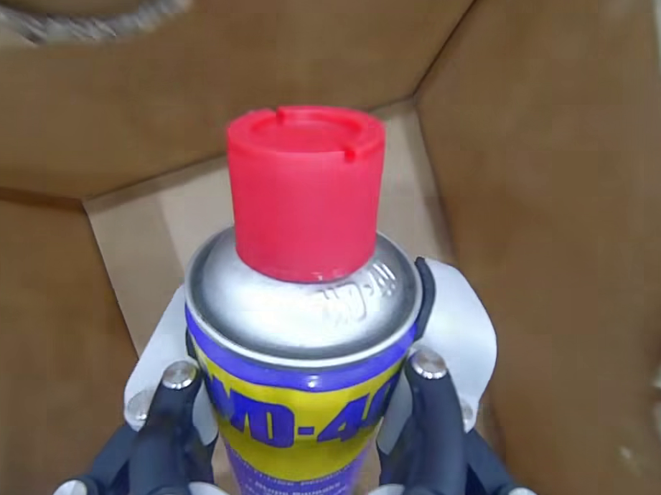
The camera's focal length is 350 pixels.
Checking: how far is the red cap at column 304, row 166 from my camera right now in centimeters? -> 5.8 centimetres.
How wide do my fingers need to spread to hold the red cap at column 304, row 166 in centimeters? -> 2.9 centimetres.
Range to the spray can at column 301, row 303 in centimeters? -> 7.4 centimetres.
